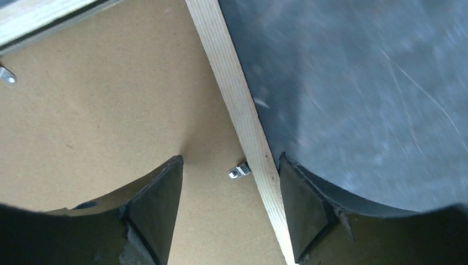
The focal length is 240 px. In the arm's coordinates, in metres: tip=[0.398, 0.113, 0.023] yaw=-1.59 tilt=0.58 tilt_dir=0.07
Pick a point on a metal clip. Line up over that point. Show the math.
Metal clip: pixel (241, 170)
Spot straight below the gripper: (231, 151)
Gap right in the image ≈ 0.006 m
Gap up in the image ≈ -0.014 m
Image right, in the arm's axes = (cos(yaw), sin(yaw)) = (cos(-1.59), sin(-1.59)) = (-0.019, -1.000)
Image up, in the arm's axes = (-sin(yaw), cos(yaw)) = (1.000, -0.019)
Move = gap right · image right + gap up · image up = 0.006 · (-0.019, -1.000) + (-0.014) · (1.000, -0.019) = (-0.014, -0.006) m
Target = tip + move = (0.398, 0.113) + (-0.014, -0.006) = (0.384, 0.107) m
Length of the move = √((-0.014)² + (-0.006)²) = 0.015 m
Lined up to begin with (within 0.02 m)? 0.015 < 0.02, so yes
